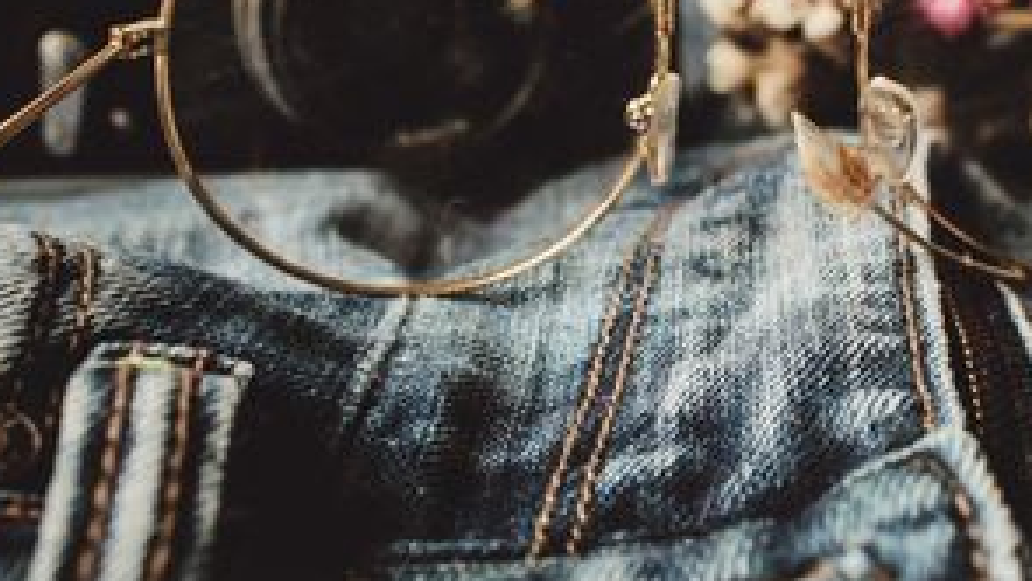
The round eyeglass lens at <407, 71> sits 13.1 inches from the camera.
